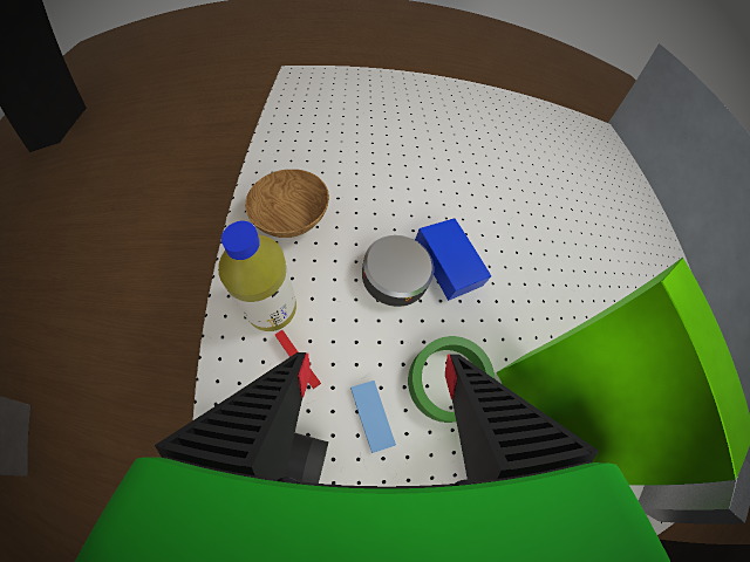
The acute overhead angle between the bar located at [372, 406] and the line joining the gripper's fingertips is 71°.
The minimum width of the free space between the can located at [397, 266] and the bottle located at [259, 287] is 8.4 cm.
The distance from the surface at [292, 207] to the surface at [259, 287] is 20.1 cm.
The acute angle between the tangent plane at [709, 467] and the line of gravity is 0°.
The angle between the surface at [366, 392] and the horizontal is 0°.
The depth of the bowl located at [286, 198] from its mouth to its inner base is 4.2 cm.
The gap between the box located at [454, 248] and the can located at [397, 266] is 0.6 cm.
